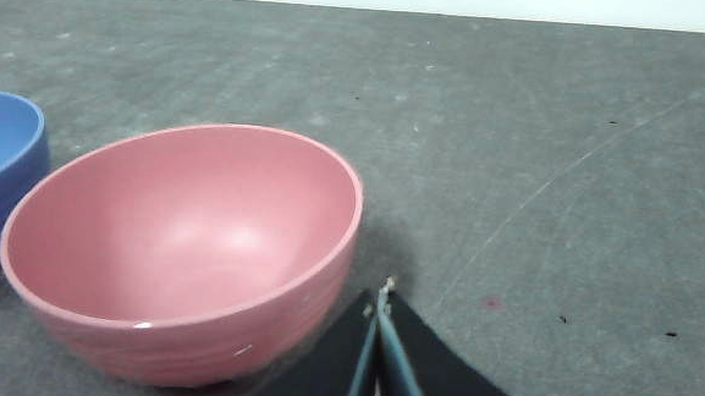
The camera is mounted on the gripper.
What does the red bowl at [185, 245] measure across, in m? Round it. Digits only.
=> 0.14
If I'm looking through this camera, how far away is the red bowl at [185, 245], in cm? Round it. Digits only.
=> 31
